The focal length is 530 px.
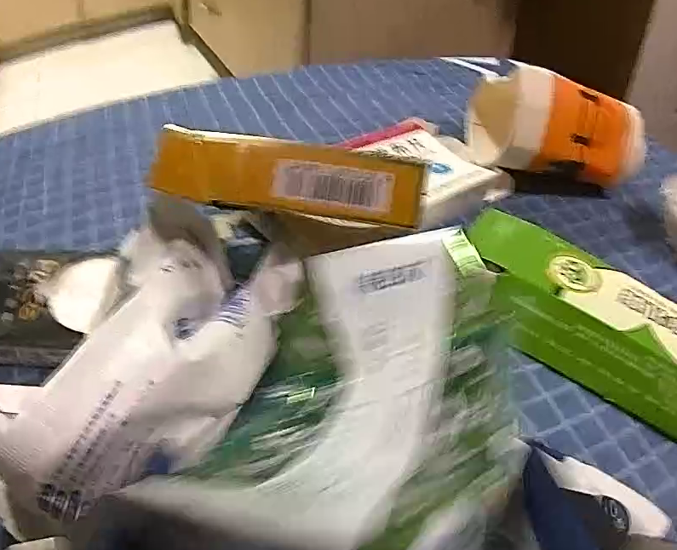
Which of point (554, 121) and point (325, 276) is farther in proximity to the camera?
point (554, 121)

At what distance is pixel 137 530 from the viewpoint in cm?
7.6

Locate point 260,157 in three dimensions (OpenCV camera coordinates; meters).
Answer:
(-0.024, -0.037, 0.159)

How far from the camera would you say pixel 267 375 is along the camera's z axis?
15.1 cm

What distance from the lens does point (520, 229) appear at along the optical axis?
0.210 metres

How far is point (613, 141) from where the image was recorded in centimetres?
24.0

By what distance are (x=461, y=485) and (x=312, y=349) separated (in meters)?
0.068

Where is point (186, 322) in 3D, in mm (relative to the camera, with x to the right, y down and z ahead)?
(-43, 13, 144)

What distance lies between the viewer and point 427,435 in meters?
0.091

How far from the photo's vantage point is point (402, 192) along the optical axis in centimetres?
15.6

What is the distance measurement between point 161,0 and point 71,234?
7.392 ft

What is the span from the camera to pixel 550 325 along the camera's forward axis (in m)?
0.184

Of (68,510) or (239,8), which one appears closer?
(68,510)

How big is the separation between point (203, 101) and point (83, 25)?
7.044 feet

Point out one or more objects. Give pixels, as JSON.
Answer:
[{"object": "blurred green-and-white carton", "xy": [386, 387]}]

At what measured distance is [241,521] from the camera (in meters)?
0.071

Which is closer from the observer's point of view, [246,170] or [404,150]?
[246,170]

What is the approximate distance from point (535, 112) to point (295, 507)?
0.705 ft
